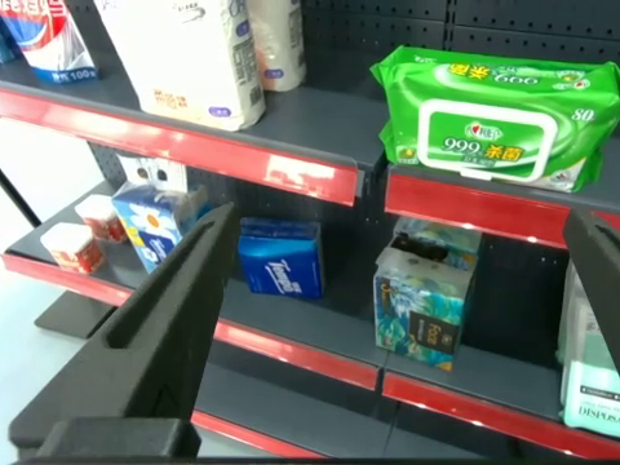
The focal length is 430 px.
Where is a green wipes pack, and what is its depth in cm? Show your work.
Location: (503, 116)
Endpoints: (390, 111), (614, 129)
Span in the image = sqrt((614 - 390)^2 + (129 - 111)^2) = 225 px
True span ≈ 18.8 cm
Distance = focal length * true span / span in the image = 430 * 18.8 / 225 = 35.9 cm
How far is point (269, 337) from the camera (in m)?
0.75
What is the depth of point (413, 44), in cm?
63.2
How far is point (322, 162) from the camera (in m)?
0.43
